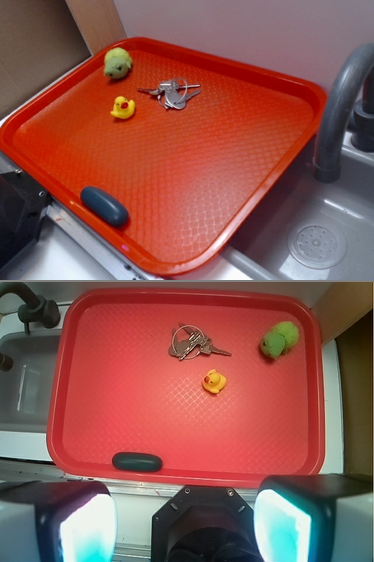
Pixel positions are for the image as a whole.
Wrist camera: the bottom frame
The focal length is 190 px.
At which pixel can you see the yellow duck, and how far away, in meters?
(214, 381), 0.292 meters

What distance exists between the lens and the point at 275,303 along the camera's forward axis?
30.1 cm

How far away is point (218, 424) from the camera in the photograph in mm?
299

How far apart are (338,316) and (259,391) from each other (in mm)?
155

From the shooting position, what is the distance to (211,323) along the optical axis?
0.313 meters

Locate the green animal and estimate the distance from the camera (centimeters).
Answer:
(280, 340), 28.6 centimeters

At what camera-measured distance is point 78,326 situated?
31.8 centimetres

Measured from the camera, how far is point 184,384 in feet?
1.004

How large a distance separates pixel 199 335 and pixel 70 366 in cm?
21.8

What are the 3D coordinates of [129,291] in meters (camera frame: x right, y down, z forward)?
(-0.079, -0.218, 0.302)

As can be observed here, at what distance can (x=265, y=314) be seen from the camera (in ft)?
1.026

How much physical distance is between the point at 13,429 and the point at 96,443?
16.7cm

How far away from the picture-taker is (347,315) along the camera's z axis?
0.231 meters

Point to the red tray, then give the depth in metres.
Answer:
(58, 428), 0.300 metres

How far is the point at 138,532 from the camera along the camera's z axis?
295 millimetres

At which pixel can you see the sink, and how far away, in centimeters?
(26,381), 32.5 centimeters

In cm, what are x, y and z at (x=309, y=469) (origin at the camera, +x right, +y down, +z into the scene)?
(19.7, 6.7, 27.7)

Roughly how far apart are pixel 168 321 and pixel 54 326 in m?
0.206
